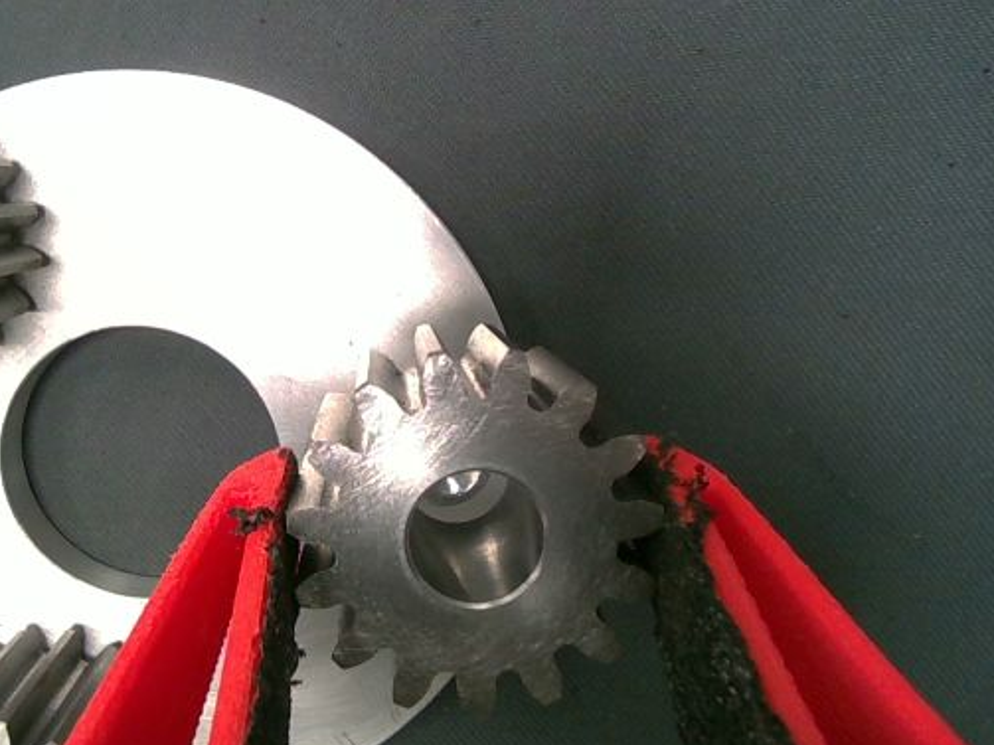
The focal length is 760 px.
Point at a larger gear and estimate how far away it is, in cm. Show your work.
Pixel: (374, 479)
Edges: (301, 468), (644, 582)
Apparent size = sqrt((644 - 301)**2 + (582 - 468)**2) = 361 px
Actual size ~ 4.0 cm
Depth = focal length * actual size / apparent size = 760 * 4.0 / 361 = 8.4 cm
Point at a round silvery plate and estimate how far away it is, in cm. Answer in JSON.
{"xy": [255, 242], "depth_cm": 13.2}
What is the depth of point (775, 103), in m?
0.137
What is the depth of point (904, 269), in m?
0.141
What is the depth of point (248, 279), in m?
0.132
